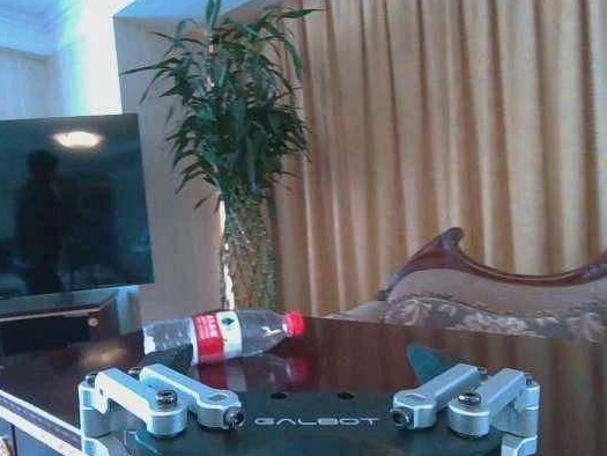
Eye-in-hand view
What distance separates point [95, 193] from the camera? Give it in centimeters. roughly 216.5cm
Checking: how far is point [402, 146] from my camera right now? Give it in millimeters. roughly 2479mm
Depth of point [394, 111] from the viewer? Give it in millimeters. roughly 2499mm
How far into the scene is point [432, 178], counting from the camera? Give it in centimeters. roughly 241.1cm
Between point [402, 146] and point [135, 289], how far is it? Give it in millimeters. roughly 1799mm
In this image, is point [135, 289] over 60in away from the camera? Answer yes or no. yes
